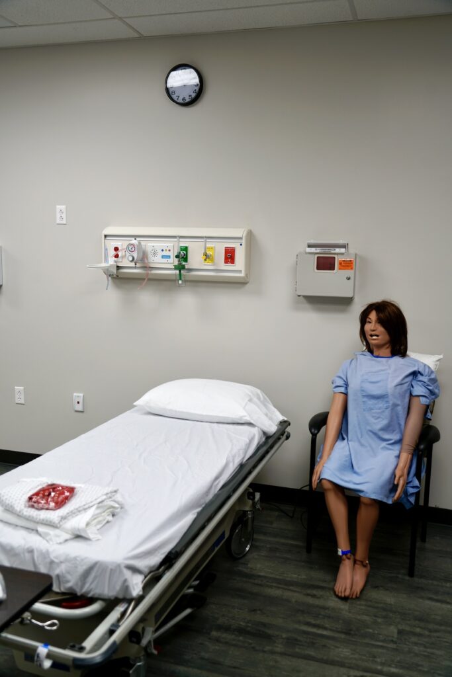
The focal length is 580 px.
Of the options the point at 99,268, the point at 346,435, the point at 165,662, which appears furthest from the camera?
the point at 99,268

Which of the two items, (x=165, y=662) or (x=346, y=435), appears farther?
(x=346, y=435)

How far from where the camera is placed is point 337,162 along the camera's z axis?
9.80ft

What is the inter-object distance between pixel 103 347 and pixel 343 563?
1842mm

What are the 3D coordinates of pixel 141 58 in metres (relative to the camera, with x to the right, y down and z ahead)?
(-0.47, -1.56, 3.21)

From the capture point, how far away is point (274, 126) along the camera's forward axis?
3057 mm

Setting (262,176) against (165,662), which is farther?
(262,176)

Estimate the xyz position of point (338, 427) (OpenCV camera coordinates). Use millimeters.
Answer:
(518, 410, 2658)

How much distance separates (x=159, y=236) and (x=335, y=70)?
1.25 meters

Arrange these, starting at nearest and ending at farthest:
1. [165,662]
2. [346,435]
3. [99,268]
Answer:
[165,662]
[346,435]
[99,268]

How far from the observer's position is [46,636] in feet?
5.40

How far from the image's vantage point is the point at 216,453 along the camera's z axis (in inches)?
91.5

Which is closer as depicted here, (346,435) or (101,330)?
(346,435)

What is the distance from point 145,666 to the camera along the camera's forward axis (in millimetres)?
1588

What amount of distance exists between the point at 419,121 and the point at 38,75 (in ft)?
7.16

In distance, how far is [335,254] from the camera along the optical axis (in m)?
2.93

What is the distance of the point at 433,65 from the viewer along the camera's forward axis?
2.79m

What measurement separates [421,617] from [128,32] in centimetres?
313

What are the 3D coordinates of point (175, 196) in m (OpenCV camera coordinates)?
(-0.29, -0.80, 3.25)

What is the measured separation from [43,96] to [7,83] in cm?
25

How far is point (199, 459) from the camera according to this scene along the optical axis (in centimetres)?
224

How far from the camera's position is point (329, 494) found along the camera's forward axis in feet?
8.28

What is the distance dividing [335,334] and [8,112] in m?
2.36
